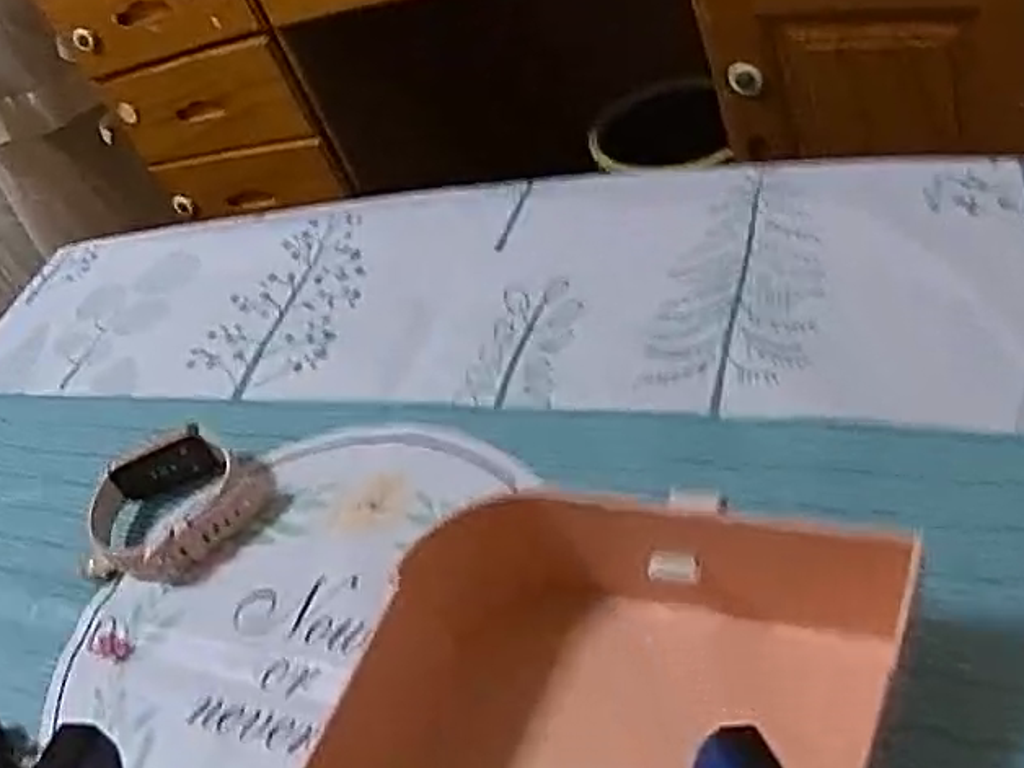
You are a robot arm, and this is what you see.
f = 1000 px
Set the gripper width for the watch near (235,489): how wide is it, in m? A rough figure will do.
Something like 0.08 m.

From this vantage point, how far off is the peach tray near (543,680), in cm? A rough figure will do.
28 cm, roughly.

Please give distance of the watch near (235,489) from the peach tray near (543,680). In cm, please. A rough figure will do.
Estimated: 15 cm.

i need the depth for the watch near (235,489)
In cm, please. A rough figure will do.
37 cm from the camera.

